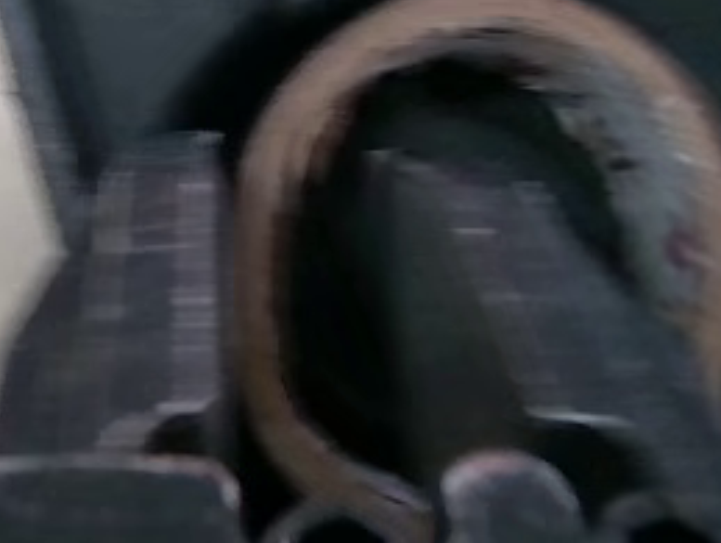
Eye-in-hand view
Please tell me the depth of the spot at pixel (57, 40) as seen from the camera. Answer in cm. Roughly is fine. Leave out the unit. 10
Identify whichever of the spot at pixel (140, 29) and the spot at pixel (527, 455) lies farther from the camera. spot at pixel (140, 29)
What distance separates the spot at pixel (185, 90) from the camera? Answer in cm. Roughly is fine. Leave out the unit. 10
Which of the spot at pixel (496, 104) and the spot at pixel (560, 329) is the camera farther from? spot at pixel (496, 104)
Distance from the spot at pixel (140, 29) to the spot at pixel (527, 455)? Answer in cm. Roughly is fine. Leave out the unit. 6
Report the depth value at the spot at pixel (196, 179). Answer in cm. Roughly is fine. Leave out the unit. 9
Estimate the distance that separates the spot at pixel (57, 40) and the spot at pixel (560, 329). Answer in cm. Roughly is fine. Leave out the unit. 6
